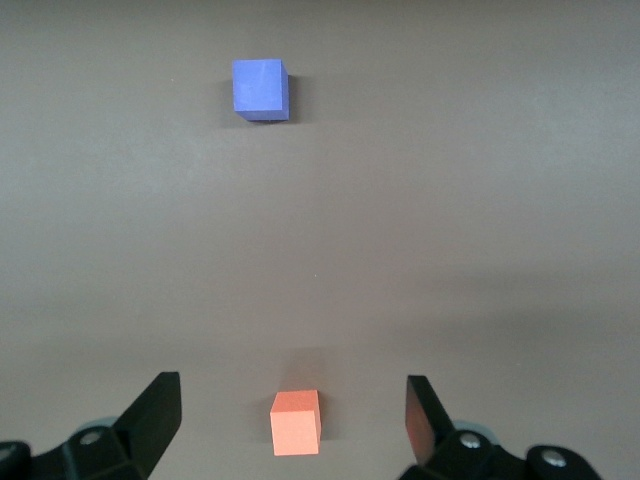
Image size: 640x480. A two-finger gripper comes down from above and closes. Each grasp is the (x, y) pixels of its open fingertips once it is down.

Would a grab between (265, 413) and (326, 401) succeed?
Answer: Yes

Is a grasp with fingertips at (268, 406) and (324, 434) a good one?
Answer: Yes

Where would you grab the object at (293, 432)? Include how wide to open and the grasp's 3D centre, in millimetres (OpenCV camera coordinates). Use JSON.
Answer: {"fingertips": [[268, 422], [325, 418]], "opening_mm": 81, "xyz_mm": [-36, 254, 546]}

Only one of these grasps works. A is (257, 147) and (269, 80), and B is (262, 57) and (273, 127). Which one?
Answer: B

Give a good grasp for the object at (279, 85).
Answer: [[231, 93], [293, 91]]

